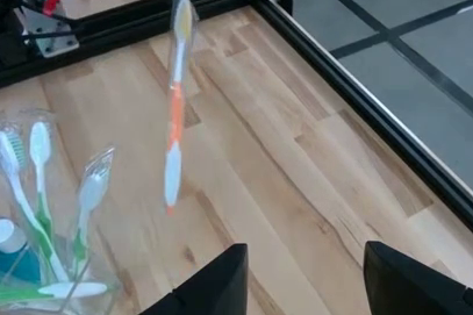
from the fingertips, is the green-and-white toothbrush located at (40, 141) under 100 mm away
Yes or no? no
